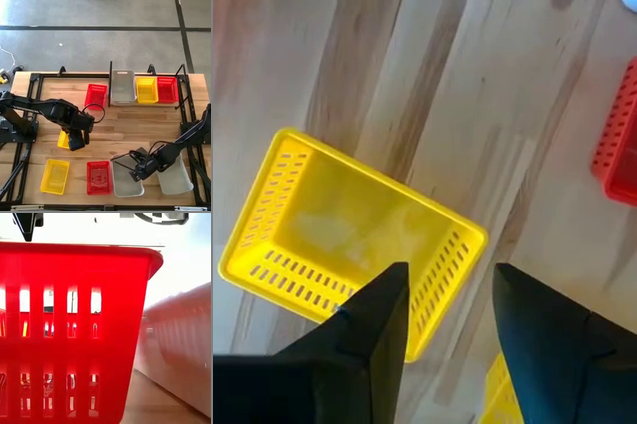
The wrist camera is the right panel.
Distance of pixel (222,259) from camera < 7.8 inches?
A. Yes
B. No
B
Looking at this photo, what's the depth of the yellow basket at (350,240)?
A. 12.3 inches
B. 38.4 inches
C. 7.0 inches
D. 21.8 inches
A
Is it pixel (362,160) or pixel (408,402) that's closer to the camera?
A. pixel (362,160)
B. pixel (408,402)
A
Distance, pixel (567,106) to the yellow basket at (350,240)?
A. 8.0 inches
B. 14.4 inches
A
